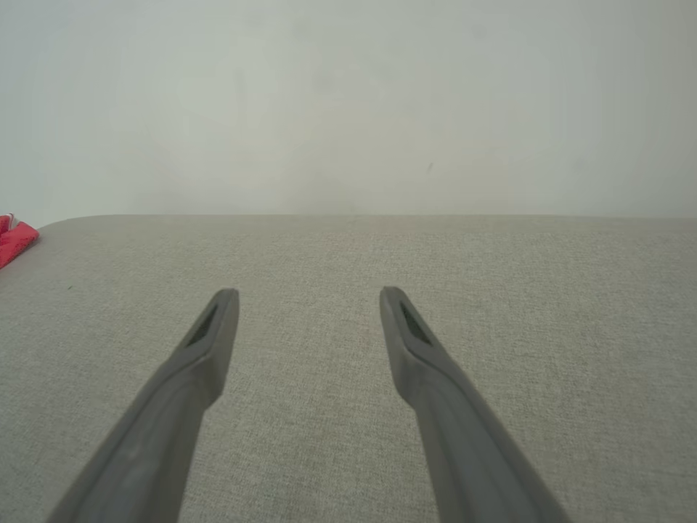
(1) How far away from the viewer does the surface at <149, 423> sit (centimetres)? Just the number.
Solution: 6.1
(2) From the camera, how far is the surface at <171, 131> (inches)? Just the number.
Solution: 22.0
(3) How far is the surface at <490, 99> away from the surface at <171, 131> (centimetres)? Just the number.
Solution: 46.1
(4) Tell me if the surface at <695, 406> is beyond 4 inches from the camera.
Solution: Yes.
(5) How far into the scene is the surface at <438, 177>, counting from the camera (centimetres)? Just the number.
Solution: 49.6
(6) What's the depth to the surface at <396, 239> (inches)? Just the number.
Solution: 12.8
